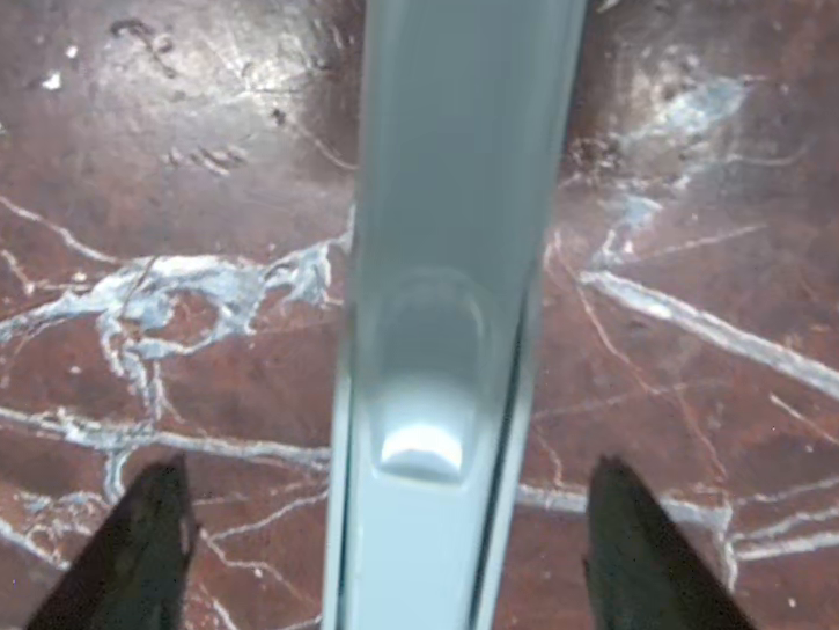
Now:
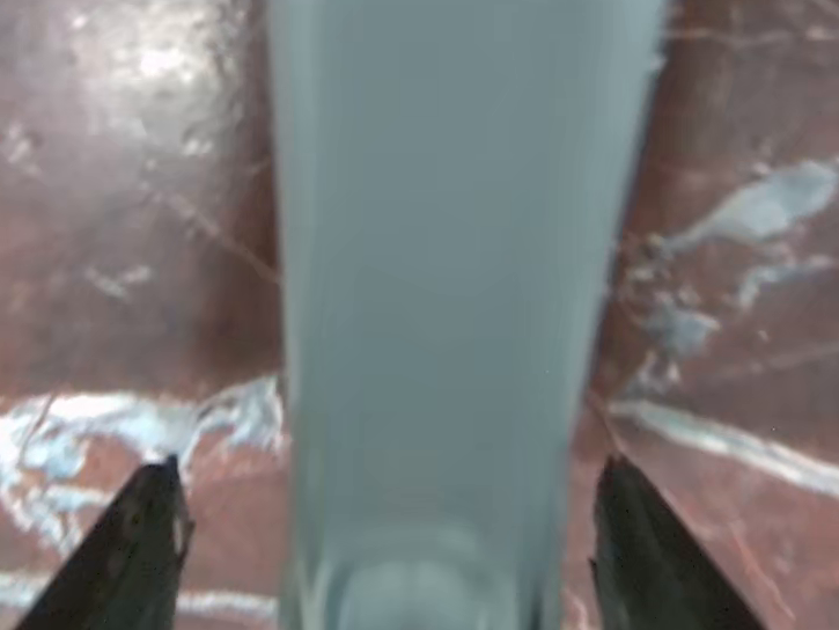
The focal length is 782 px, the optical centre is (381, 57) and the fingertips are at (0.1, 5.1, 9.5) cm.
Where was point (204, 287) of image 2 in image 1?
[281, 166]
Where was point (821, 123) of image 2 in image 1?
[730, 48]
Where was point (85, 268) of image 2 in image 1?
[193, 147]
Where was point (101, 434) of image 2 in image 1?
[188, 291]
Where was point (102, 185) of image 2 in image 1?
[214, 82]
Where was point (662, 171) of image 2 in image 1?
[618, 84]
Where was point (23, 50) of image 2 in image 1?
out of view
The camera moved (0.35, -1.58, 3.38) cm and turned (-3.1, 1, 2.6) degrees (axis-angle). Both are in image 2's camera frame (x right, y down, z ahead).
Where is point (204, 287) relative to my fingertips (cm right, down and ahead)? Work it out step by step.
In image 1: (281, 166)
Lens distortion: small
Without the rotation = (281, 166) rotated by (3.1, -1, -2.6) degrees = (272, 128)
Disparity in y = 128 - 287 = -159 px
Pixels from centre = 128 - 57 = 71 px
Depth = (focal length · move down - pixels from centre · move ahead) / disparity = (782 · (-1.58) - 71 · 3.38) / (-159) = (-1235.56 - 239.98) / (-159) = -1475.54 / (-159) = 9.3 cm
Right of the camera = (x - centre x) · depth / focal length = (204 - 381) · 9.3 / 782 = -2.1 cm
Down from the camera = (y - centre y) · depth / focal length = (287 - 57) · 9.3 / 782 = 2.7 cm
Offset = (right, down, depth) - fingertips = (-2.1, 2.7, 9.3) - (0.1, 5.1, 9.5) = (-2.2, -2.4, -0.2) cm
Between the fingers? no
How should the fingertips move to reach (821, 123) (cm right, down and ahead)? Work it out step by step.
In image 1: (730, 48)
Lens distortion: small
Without the rotation = (730, 48) rotated by (3.1, -1, -2.6) degrees = (713, -10)
Disparity in y = -10 - 123 = -133 px
Pixels from centre = -10 - 57 = -67 px
Depth = (focal length · move down - pixels from centre · move ahead) / disparity = (782 · (-1.58) - (-67) · 3.38) / (-133) = (-1235.56 - (-226.46)) / (-133) = -1009.1 / (-133) = 7.6 cm
Right of the camera = (x - centre x) · depth / focal length = (821 - 381) · 7.6 / 782 = 4.3 cm
Down from the camera = (y - centre y) · depth / focal length = (123 - 57) · 7.6 / 782 = 0.6 cm
Offset = (right, down, depth) - fingertips = (4.3, 0.6, 7.6) - (0.1, 5.1, 9.5) = (4.2, -4.5, -1.9) cm
Between the fingers? no
